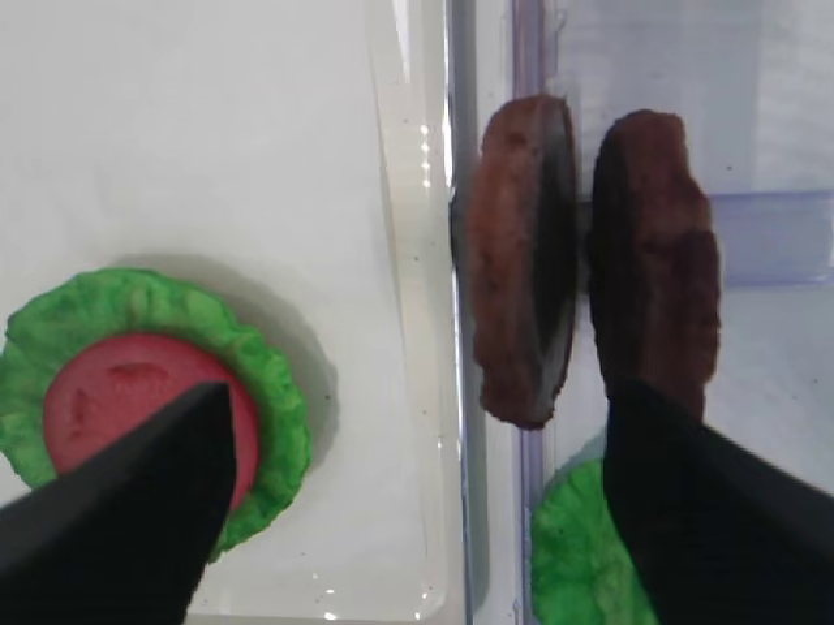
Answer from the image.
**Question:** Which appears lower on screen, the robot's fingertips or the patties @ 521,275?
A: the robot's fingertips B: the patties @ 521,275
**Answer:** A: the robot's fingertips

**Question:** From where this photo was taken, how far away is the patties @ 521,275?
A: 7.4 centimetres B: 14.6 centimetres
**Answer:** B: 14.6 centimetres

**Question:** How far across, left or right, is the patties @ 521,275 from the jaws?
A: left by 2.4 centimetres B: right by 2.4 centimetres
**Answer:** B: right by 2.4 centimetres

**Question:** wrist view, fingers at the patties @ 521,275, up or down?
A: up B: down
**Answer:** A: up

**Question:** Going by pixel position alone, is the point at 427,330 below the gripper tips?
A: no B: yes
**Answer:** A: no

